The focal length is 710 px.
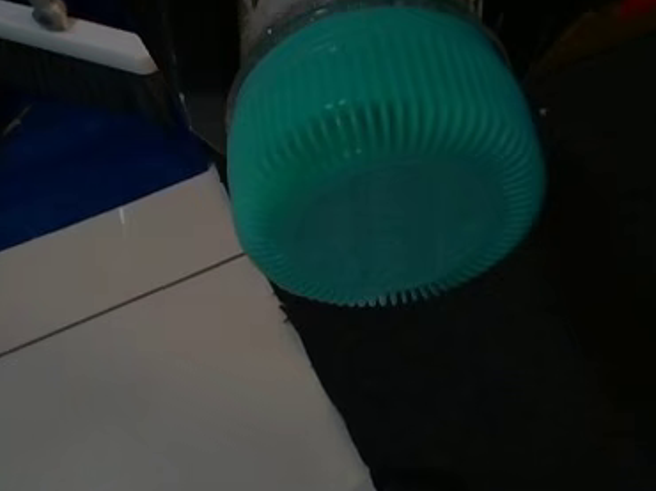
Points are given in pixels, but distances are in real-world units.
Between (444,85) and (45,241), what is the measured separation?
62.8 centimetres

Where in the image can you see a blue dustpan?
(48, 140)

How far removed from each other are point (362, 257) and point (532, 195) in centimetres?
1.7

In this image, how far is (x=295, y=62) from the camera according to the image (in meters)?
0.064

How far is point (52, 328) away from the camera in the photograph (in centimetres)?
59.8

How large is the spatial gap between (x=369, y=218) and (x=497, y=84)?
17 mm

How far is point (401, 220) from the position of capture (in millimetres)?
67

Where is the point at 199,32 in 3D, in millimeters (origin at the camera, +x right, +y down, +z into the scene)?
(-14, -24, 77)

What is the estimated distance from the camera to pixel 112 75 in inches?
23.31

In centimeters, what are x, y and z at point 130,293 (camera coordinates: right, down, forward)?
(-17.5, 4.3, 61.2)

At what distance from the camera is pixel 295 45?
0.212 ft

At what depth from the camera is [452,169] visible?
6.3 centimetres

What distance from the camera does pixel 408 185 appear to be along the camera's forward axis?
0.208 ft

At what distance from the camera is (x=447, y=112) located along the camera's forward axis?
0.196 ft

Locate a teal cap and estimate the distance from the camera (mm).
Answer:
(383,165), 61 mm
